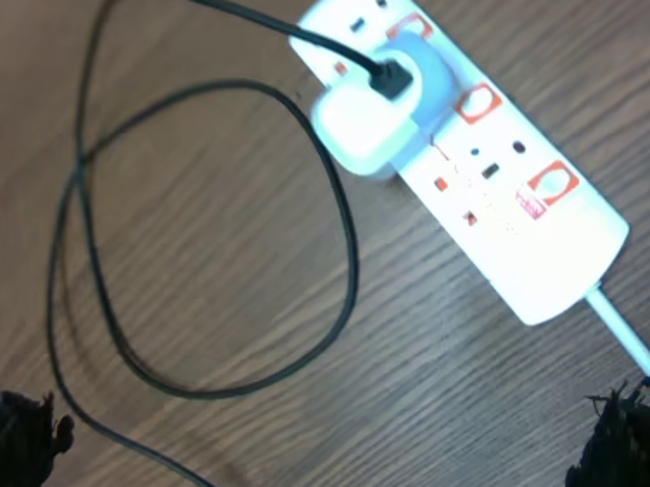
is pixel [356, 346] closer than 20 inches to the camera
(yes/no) yes
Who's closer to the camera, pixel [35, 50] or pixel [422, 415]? pixel [422, 415]
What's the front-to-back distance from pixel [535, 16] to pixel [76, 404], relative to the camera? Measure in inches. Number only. 4.1
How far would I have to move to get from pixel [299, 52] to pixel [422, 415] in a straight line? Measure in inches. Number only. 8.4
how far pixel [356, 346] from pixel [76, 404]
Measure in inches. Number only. 8.4
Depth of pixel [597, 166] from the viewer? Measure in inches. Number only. 10.9
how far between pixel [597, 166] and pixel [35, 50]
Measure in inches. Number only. 16.1
